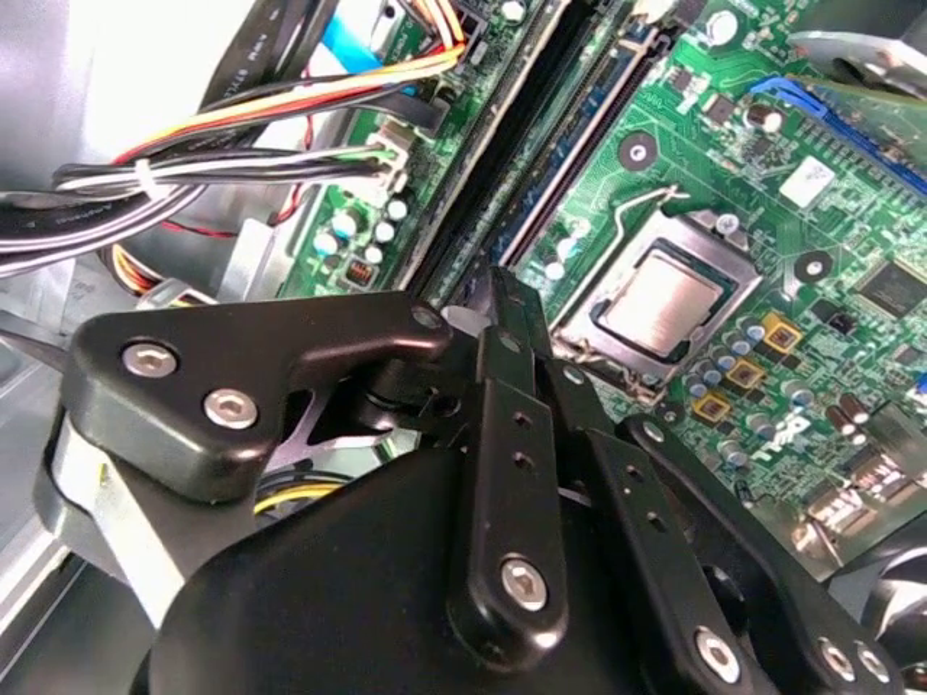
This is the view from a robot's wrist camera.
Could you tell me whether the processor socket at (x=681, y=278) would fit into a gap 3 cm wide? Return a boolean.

False

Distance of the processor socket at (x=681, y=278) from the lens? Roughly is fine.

19 cm

